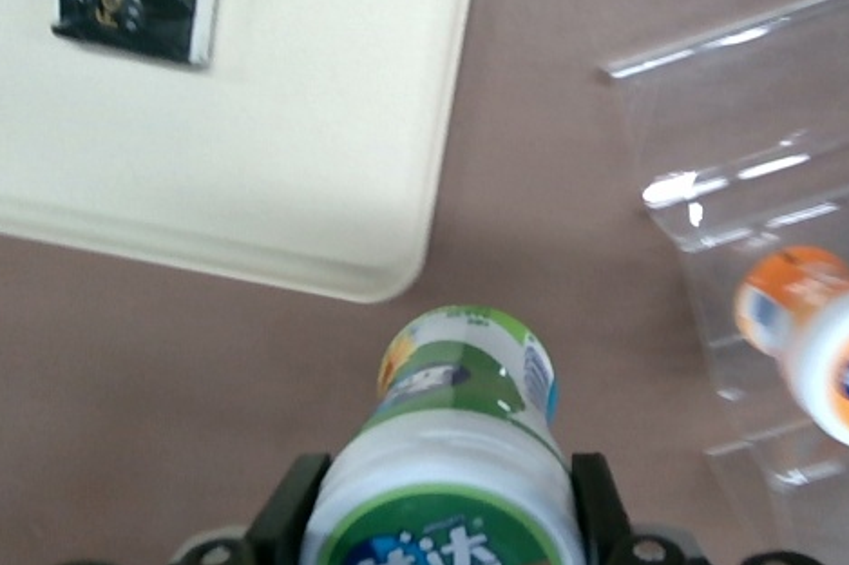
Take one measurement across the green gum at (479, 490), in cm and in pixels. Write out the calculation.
True size ≈ 4.6 cm
Edge pixels: (321, 490), (571, 490)
Apparent size = 571 − 321 = 250 px
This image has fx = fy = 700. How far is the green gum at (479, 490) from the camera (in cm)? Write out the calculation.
Distance from the camera = focal length × true size ÷ apparent size = 700 × 4.6 ÷ 250 = 12.9 cm
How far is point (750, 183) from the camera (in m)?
0.383
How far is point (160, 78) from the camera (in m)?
0.376
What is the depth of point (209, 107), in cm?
37.9
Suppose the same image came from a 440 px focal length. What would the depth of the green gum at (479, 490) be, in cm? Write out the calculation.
Distance from the camera = focal length × true size ÷ apparent size = 440 × 4.6 ÷ 250 = 8.1 cm
